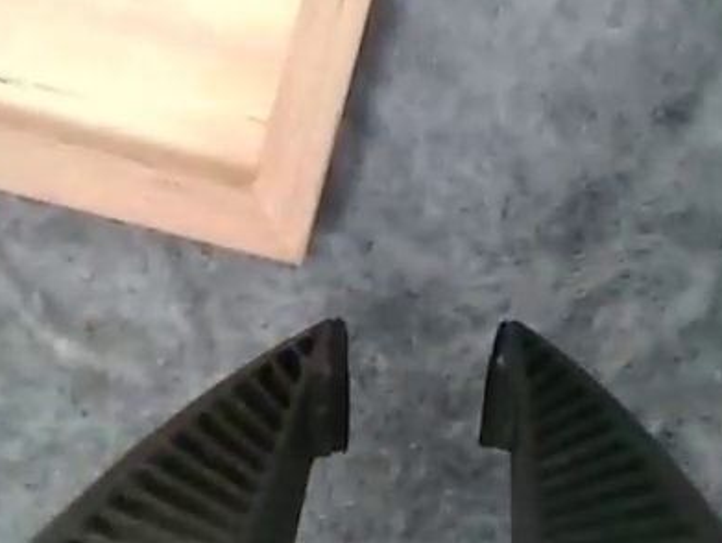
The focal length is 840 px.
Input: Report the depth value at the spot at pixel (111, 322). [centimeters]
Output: 14 centimeters.
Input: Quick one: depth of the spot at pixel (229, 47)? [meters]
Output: 0.13 meters.
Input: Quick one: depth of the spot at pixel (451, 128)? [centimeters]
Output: 14 centimeters.
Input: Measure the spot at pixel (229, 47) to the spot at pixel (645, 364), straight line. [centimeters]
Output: 9 centimeters.
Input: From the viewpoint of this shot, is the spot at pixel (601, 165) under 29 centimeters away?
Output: Yes.
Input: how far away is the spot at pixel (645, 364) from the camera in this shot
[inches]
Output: 6 inches.
